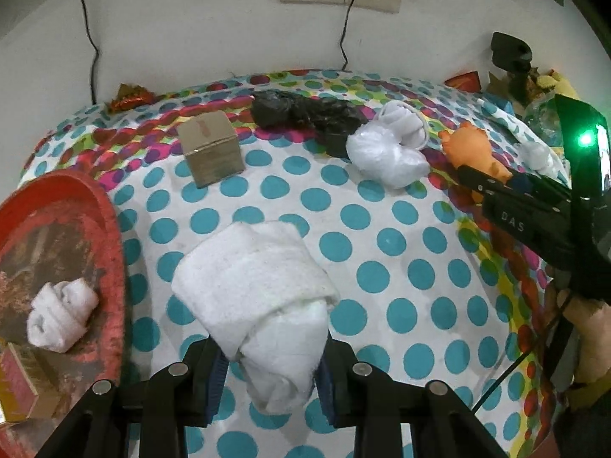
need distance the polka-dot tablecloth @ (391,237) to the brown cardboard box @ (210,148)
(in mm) 154 millimeters
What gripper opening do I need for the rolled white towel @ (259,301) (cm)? 5.0 centimeters
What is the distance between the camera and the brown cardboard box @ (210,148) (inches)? 7.2 inches
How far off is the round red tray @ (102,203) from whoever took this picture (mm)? 166 millimeters
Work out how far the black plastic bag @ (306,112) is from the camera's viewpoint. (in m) 0.202 meters
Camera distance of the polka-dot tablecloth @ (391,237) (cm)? 18.6 centimeters
